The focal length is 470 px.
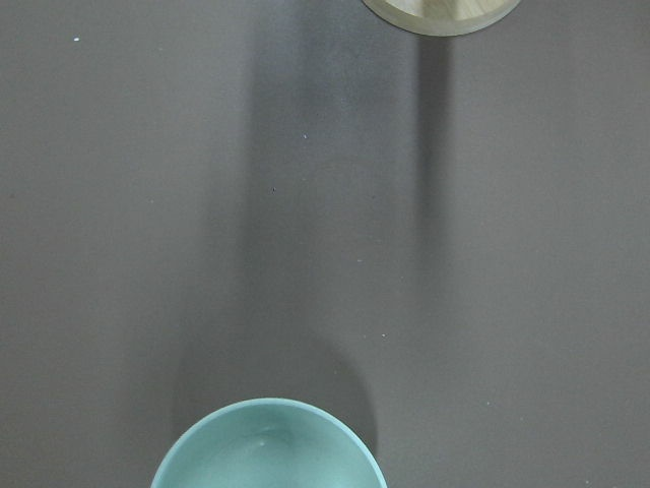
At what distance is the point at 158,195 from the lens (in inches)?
13.07

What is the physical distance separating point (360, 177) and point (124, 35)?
203 mm

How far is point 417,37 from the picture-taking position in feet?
1.143

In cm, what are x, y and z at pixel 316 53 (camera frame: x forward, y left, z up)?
(34.6, 0.7, 13.9)

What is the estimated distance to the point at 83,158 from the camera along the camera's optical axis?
0.334 m

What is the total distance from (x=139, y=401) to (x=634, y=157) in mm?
388

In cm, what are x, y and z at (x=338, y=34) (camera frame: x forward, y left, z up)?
(34.8, -0.9, 15.4)

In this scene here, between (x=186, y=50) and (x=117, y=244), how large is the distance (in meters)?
0.150

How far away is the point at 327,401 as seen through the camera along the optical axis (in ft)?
1.043

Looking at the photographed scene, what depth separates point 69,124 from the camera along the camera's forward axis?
0.337 m

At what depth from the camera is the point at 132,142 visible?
1.103ft

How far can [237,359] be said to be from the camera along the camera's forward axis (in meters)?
0.320

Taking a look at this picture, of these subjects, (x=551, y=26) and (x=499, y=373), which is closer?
(x=499, y=373)

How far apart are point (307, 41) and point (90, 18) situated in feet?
0.529

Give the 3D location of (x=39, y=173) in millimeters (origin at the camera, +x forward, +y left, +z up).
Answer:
(333, 204, 49)

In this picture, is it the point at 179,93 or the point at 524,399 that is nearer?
the point at 524,399

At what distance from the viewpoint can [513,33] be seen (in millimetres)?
350

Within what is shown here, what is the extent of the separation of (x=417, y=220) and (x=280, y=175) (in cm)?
10.2

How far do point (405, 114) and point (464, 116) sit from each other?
4.3 centimetres

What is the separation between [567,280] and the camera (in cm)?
32.8
